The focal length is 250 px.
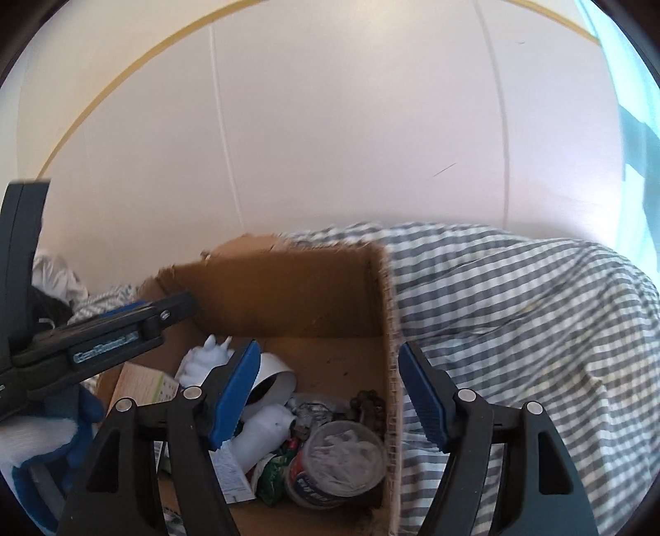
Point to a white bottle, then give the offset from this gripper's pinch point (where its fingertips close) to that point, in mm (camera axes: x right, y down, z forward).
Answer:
(264,433), offset (-64, 114, 75)

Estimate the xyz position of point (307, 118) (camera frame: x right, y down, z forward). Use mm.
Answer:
(-29, -204, 283)

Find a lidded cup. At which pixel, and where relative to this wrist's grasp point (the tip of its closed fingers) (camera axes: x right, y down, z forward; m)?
(338, 466), offset (0.005, 0.091, 0.006)

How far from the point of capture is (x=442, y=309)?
0.824 feet

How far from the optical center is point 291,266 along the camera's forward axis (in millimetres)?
229

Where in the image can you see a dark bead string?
[367,406]

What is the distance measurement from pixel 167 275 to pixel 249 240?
4.41 inches

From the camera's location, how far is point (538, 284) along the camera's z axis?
220 millimetres

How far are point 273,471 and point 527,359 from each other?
27.2 cm

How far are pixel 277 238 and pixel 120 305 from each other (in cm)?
37.6

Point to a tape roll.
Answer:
(274, 382)

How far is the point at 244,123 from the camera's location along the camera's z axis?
11.52 inches

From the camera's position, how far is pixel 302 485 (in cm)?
13.8

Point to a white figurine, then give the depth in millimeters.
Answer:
[202,359], 239 millimeters

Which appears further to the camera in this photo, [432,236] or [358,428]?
[432,236]

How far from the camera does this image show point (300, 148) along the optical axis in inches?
12.01

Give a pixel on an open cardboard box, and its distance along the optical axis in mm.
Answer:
(289, 297), 261 mm

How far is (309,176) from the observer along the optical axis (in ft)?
1.059

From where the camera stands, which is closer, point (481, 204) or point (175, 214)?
point (481, 204)

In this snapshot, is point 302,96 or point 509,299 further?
point 302,96

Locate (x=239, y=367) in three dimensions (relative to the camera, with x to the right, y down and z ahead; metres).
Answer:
(-0.036, 0.036, 0.091)

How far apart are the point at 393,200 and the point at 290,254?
0.180m

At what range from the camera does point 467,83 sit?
225 millimetres
